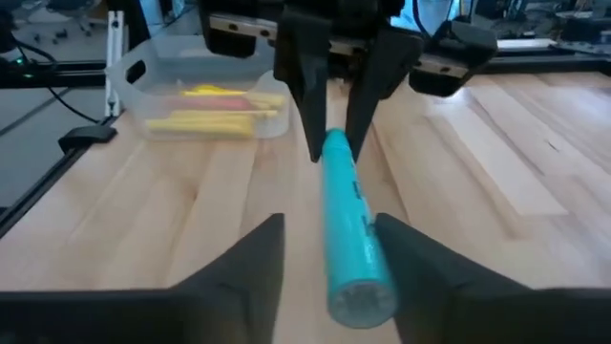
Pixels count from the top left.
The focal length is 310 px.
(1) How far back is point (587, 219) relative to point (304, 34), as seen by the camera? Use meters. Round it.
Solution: About 0.08 m
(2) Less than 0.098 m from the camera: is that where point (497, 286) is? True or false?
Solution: True
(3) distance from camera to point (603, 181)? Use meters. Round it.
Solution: About 0.29 m
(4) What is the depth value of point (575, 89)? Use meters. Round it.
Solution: About 0.44 m
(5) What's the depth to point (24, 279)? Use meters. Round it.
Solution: About 0.22 m
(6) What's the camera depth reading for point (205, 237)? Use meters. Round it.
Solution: About 0.25 m
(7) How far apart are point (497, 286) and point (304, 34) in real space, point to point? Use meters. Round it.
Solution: About 0.15 m
